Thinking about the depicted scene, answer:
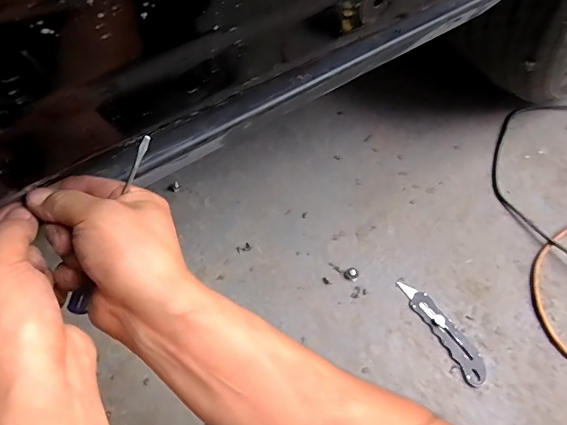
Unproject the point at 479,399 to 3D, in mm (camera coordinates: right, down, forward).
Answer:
(250, 238, 538)

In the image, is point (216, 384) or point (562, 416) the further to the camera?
point (562, 416)

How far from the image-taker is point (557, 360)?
567mm

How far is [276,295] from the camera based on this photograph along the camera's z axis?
1.954 ft

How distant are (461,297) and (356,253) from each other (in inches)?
6.34

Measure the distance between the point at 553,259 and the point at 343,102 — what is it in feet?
1.41

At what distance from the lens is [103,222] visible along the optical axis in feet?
0.74

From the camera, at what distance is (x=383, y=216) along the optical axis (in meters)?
0.66

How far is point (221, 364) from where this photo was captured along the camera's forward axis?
0.23 m

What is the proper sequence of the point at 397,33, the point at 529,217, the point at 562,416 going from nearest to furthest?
the point at 397,33 → the point at 562,416 → the point at 529,217

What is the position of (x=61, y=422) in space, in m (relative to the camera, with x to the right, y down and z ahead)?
(-0.101, 0.095, 0.188)

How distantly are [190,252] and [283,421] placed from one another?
462 mm

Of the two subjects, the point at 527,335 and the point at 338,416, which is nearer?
the point at 338,416

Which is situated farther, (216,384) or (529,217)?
(529,217)

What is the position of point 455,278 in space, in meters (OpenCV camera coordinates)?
(0.257, 0.099, 0.627)

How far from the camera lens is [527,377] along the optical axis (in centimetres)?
55.4

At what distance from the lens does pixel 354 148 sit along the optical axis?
0.75 m

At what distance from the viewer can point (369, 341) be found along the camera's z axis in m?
0.57

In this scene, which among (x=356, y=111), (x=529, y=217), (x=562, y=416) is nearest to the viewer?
(x=562, y=416)

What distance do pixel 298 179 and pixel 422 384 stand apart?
353 mm

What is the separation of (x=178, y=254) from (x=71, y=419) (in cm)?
9.7

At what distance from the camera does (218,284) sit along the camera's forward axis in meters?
0.60

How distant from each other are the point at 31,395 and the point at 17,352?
0.83 inches
